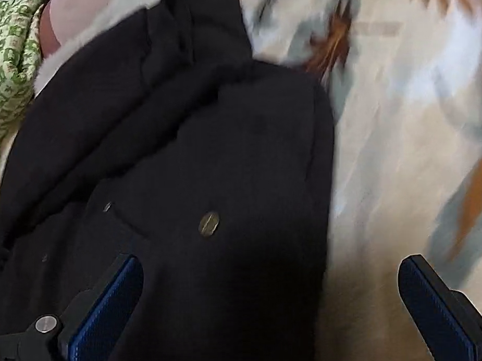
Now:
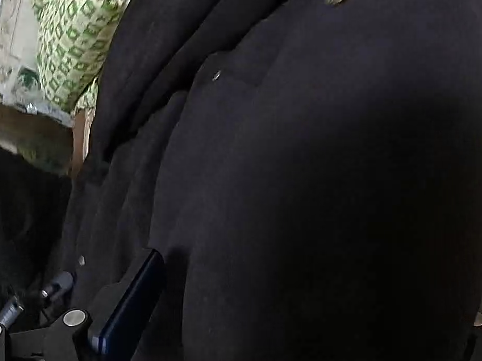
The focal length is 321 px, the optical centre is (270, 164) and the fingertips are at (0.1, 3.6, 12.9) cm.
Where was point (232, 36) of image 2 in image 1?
[121, 166]
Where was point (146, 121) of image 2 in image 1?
[43, 221]
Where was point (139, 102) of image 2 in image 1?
[39, 202]
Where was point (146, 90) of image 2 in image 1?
[46, 194]
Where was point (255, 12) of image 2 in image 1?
[142, 149]
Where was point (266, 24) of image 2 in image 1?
[150, 168]
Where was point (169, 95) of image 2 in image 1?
[65, 203]
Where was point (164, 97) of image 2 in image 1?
[61, 205]
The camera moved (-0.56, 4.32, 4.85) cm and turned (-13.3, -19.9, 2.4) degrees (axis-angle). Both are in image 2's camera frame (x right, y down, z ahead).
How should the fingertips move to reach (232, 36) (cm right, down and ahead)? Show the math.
In image 1: (121, 166)
Lens distortion: too large to triangulate
Depth: about 23.8 cm
Right of the camera: about -3.1 cm
Down from the camera: about -10.1 cm
Offset = (right, down, depth) - fingertips = (-3.1, -10.1, 23.8) - (0.1, 3.6, 12.9) = (-3.2, -13.7, 10.9) cm
Is that point where the fingertips would close? no
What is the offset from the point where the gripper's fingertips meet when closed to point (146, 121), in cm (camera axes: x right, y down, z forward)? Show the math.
In image 1: (43, 221)
Lens distortion: too large to triangulate
Depth: about 33.1 cm
Right of the camera: about -13.7 cm
Down from the camera: about -4.6 cm
Offset = (right, down, depth) - fingertips = (-13.7, -4.6, 33.1) - (0.1, 3.6, 12.9) = (-13.8, -8.2, 20.2) cm
Is that point where the fingertips would close? no
